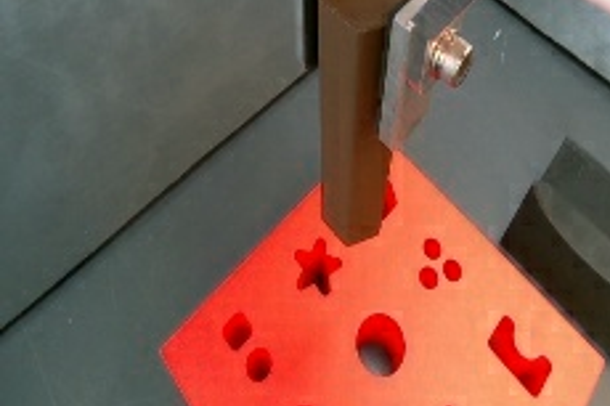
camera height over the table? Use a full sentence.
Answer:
The camera is 13.7 inches above the table.
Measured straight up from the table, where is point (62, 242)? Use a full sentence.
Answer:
Relative to the table, the height of point (62, 242) is 0.9 inches.
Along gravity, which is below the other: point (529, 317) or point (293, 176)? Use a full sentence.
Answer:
Of point (529, 317) and point (293, 176), point (293, 176) is lower.
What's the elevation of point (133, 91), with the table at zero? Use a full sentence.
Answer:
Measured up from the table, point (133, 91) is at 2.5 inches.
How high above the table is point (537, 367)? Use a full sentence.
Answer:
Measured up from the table, point (537, 367) is at 1.6 inches.
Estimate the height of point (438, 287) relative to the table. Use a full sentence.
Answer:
Point (438, 287) is 2.0 inches above the table.
